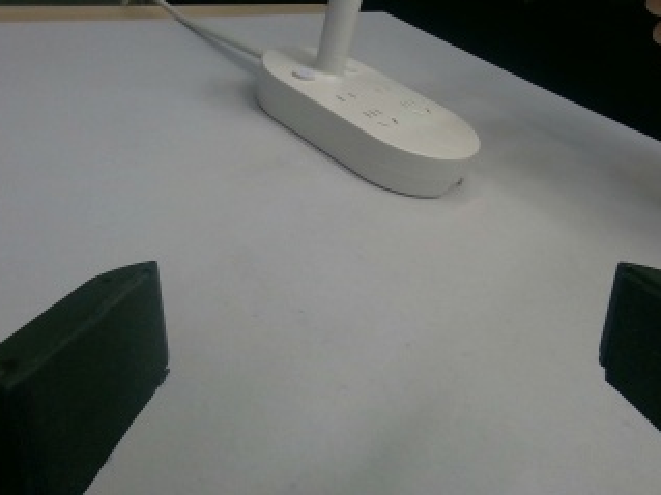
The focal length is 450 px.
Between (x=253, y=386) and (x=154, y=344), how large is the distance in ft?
0.28

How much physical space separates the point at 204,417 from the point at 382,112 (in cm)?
22.4

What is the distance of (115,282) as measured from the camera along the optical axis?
79 millimetres

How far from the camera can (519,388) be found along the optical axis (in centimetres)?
19.1

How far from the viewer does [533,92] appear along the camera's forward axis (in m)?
0.54

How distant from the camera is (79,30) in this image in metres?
0.37

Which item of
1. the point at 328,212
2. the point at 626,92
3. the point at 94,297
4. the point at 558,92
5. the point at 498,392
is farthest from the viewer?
the point at 558,92

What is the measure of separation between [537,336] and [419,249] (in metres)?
0.07

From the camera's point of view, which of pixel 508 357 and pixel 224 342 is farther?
pixel 508 357

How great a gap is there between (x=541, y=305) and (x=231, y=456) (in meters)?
0.17

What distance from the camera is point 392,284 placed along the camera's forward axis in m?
0.22

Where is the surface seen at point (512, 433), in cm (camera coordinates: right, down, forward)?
(7.1, 7.3, 17.3)

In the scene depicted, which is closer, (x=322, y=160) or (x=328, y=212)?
(x=328, y=212)

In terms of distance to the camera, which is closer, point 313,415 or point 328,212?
point 313,415

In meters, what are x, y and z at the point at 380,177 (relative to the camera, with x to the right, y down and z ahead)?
(0.032, -0.044, 0.283)

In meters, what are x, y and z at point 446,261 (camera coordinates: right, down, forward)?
(0.064, 0.008, 0.246)

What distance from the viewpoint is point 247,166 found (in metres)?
0.27

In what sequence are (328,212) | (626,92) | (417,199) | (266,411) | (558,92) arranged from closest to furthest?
1. (266,411)
2. (328,212)
3. (417,199)
4. (626,92)
5. (558,92)

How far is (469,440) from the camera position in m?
0.17

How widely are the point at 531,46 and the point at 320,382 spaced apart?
631 millimetres

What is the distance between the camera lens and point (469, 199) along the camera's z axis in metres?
0.30

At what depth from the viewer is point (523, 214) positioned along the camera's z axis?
1.003ft

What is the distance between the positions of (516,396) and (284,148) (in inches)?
7.98
